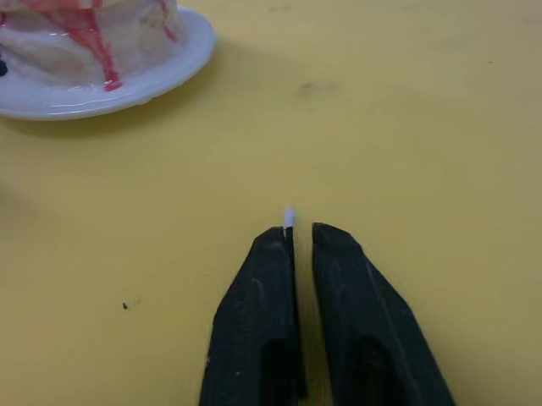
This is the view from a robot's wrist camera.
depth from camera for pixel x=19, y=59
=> 144 mm
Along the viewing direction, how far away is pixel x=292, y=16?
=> 226 mm
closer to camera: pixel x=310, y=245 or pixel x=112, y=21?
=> pixel x=310, y=245
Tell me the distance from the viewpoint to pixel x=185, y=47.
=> 160 mm
